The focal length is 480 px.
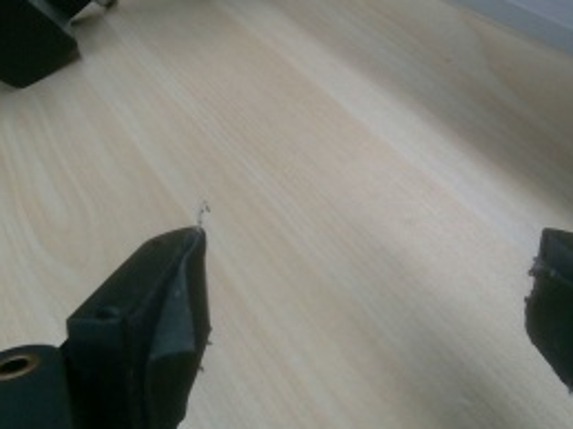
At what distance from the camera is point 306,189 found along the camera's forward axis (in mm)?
190

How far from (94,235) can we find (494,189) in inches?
6.53

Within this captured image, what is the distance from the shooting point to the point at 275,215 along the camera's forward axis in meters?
0.19

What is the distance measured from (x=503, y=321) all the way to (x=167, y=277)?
0.11 m

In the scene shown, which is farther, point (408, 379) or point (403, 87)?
point (403, 87)

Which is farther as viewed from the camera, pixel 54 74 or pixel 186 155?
pixel 54 74

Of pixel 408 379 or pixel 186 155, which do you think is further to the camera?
pixel 186 155

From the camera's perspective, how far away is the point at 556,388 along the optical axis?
130 mm

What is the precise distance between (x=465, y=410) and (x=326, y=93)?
0.447 ft

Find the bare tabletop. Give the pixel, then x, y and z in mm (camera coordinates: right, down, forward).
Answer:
(321, 158), at (15, -23, 194)

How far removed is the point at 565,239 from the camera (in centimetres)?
8.4

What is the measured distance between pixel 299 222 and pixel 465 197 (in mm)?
61

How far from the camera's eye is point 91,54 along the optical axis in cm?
28.0

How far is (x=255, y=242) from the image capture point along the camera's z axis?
186 millimetres

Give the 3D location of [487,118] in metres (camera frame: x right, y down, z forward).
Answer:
(0.076, -0.036, 0.177)

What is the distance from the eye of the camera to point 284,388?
0.16 metres

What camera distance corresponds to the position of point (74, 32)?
0.30 meters

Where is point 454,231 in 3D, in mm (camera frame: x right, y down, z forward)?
(58, 6, 162)
